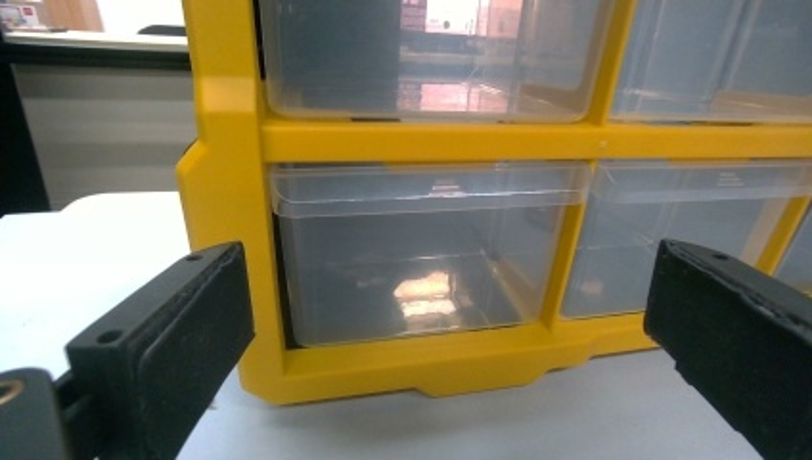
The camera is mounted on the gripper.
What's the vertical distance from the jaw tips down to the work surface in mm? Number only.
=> 94
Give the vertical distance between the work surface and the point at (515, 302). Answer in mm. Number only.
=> 37
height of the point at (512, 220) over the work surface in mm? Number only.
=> 79
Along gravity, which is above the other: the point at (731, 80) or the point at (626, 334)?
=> point at (731, 80)
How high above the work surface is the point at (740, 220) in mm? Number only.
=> 71
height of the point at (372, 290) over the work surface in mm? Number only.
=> 50
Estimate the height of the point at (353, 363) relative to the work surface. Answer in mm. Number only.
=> 24
